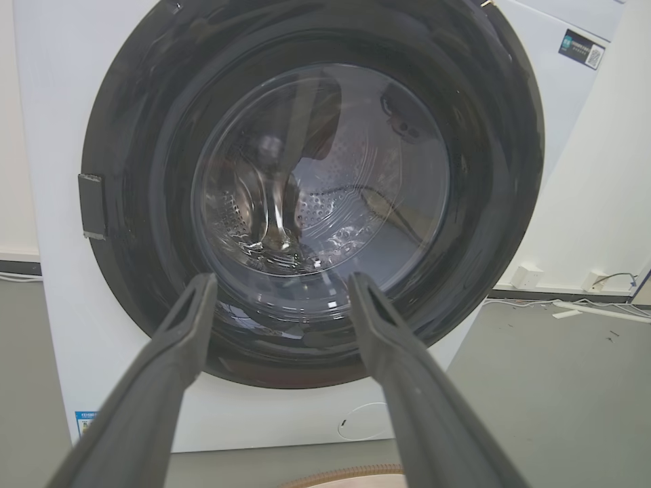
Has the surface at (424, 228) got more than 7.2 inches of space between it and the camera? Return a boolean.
True
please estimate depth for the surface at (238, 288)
15.4 inches.
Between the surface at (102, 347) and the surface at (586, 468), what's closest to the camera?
The surface at (102, 347).
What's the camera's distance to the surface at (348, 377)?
18.5 inches.
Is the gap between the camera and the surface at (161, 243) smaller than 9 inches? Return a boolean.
False
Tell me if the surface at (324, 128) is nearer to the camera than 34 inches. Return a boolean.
True
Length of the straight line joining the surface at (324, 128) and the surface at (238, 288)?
8.3 inches.
